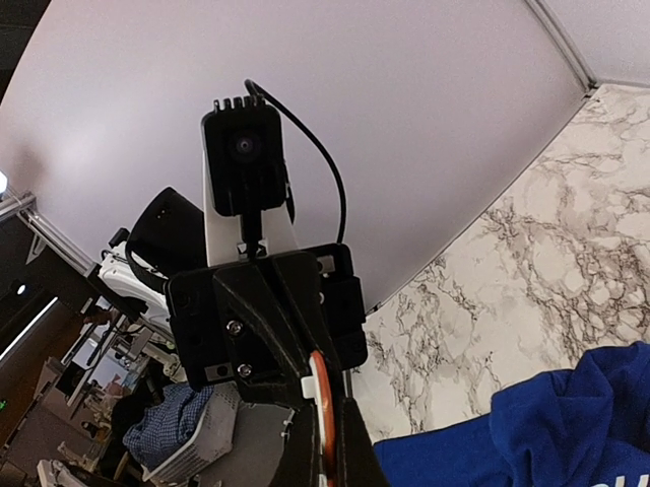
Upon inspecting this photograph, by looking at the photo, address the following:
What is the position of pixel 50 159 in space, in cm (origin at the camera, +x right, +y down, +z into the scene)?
(-56.6, -17.3, 58.2)

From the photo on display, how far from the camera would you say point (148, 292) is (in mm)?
368

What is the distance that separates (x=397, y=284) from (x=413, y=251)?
7.9 centimetres

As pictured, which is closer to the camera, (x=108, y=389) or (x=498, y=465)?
(x=498, y=465)

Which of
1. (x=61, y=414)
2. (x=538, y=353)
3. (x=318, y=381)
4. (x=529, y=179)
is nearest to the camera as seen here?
(x=318, y=381)

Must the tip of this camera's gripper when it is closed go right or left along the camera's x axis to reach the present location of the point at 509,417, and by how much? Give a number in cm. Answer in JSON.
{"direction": "right", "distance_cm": 10.8}

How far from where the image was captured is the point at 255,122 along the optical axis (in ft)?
0.485

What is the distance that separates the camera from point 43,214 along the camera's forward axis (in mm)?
629

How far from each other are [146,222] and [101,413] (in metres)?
3.256

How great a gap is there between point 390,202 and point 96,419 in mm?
3320

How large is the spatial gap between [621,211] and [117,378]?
3.712 m

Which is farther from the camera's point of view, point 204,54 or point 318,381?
point 204,54

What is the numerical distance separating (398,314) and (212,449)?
516 mm

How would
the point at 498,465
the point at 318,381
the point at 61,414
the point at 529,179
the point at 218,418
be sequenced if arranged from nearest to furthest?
the point at 318,381 < the point at 498,465 < the point at 529,179 < the point at 218,418 < the point at 61,414

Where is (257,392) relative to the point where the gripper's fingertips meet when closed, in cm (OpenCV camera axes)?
(-2.7, 1.4, 4.8)

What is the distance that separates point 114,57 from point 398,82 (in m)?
0.520

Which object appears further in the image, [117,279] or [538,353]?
[117,279]

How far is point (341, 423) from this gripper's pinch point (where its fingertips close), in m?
0.017

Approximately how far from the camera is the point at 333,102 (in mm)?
563

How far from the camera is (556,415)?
151 mm

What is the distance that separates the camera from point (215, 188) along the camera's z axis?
0.154 meters

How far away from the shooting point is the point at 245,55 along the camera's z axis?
0.527 m

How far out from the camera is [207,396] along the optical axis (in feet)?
2.276

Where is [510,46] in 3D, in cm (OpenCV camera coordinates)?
(36.1, -36.4, 51.5)

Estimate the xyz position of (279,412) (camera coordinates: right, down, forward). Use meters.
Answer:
(-0.074, 0.345, 0.646)

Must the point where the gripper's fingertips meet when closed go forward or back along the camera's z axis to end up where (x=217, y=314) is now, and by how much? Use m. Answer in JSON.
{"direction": "forward", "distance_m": 0.072}

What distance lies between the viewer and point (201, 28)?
0.503 meters
